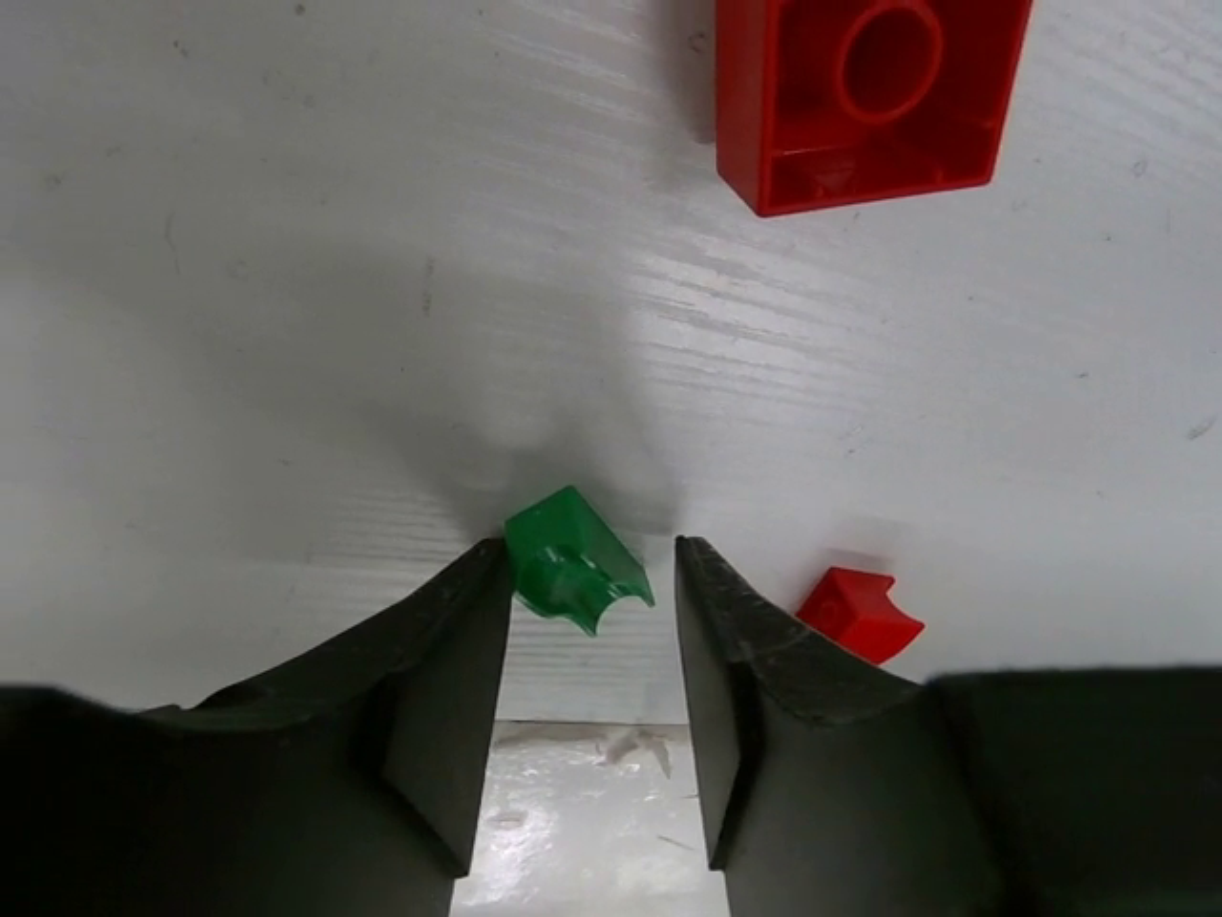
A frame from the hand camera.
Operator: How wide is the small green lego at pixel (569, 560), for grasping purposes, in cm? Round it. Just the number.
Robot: 2
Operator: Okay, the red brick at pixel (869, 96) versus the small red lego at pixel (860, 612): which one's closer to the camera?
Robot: red brick
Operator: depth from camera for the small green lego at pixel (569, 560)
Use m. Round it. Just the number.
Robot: 0.13
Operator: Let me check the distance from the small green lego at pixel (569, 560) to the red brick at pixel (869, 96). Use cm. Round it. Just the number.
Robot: 9
